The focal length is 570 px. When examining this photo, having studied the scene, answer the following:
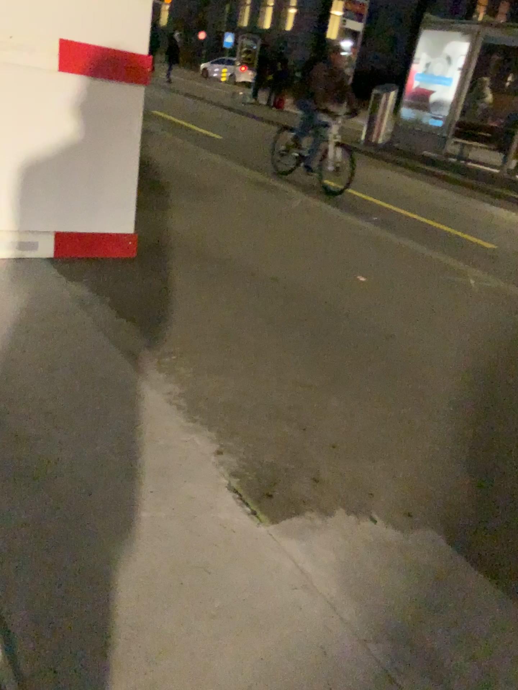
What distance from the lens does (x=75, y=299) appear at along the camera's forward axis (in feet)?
9.14

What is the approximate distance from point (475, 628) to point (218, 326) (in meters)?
1.75

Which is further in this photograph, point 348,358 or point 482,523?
point 348,358

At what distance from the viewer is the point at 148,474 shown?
170 centimetres

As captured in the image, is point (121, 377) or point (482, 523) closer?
point (482, 523)

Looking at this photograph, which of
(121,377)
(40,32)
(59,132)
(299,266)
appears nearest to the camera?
(121,377)

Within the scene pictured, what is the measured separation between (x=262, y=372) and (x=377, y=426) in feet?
1.78

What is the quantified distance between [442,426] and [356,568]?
39.1 inches

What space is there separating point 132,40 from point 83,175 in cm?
74

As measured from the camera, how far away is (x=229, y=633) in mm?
1267

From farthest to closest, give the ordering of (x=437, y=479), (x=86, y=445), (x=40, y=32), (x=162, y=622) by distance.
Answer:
1. (x=40, y=32)
2. (x=437, y=479)
3. (x=86, y=445)
4. (x=162, y=622)

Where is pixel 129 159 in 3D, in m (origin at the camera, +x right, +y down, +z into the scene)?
(-0.73, -1.01, 3.22)

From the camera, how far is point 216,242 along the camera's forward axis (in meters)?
4.12

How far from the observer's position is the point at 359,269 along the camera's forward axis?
14.0ft

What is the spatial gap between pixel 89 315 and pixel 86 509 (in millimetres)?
1294

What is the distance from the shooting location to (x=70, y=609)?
1243 mm

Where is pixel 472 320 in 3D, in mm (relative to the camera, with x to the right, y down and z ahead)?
(1383, -108, 3682)

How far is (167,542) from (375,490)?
0.73 metres

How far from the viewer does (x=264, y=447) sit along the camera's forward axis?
6.39ft

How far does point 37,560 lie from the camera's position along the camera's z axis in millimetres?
1339

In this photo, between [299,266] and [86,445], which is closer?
[86,445]

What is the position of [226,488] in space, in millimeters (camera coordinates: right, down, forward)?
(-95, 453, 1716)

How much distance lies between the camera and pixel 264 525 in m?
1.60
